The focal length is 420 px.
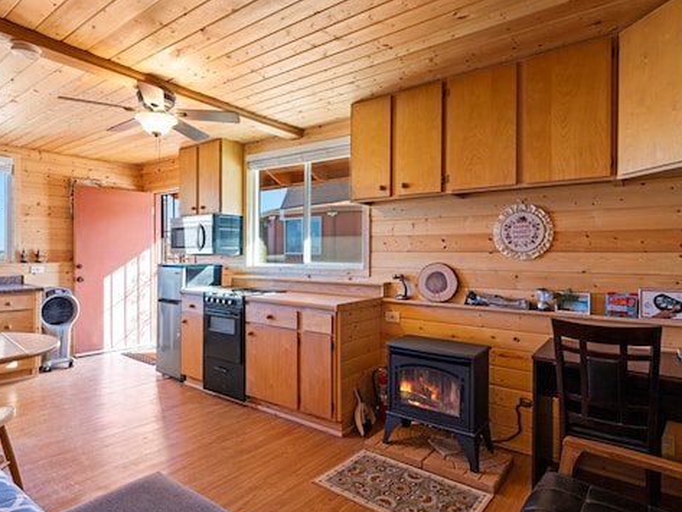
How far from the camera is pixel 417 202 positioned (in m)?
3.39

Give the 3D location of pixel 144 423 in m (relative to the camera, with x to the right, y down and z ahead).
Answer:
(-1.53, 1.30, 3.24)

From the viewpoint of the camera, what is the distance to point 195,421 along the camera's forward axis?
3.30 m

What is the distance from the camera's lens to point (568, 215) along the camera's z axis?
9.15ft

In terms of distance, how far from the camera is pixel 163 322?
4.48 metres

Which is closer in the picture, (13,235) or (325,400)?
(325,400)

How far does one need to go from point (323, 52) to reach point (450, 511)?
2.67 meters

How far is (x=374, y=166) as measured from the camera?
3.24 metres

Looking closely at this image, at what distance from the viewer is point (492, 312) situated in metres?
3.00

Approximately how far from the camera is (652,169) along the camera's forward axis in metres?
2.15

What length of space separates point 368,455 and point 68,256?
4650mm

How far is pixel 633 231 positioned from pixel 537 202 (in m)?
0.56

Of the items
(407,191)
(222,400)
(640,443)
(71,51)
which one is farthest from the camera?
(222,400)

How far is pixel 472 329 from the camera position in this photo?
10.2ft

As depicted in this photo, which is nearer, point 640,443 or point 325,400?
point 640,443

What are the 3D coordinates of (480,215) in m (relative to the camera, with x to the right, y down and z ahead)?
(1.00, -0.29, 3.11)

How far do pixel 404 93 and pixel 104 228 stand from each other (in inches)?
168

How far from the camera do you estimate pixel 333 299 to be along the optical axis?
346 cm

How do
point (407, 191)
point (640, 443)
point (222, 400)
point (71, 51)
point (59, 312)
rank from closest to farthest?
point (640, 443) → point (71, 51) → point (407, 191) → point (222, 400) → point (59, 312)

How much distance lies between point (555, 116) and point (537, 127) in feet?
0.37

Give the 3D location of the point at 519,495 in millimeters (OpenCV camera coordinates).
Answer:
(989, 1330, 2386)

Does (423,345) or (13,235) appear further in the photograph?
(13,235)

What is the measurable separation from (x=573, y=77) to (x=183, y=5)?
7.02ft
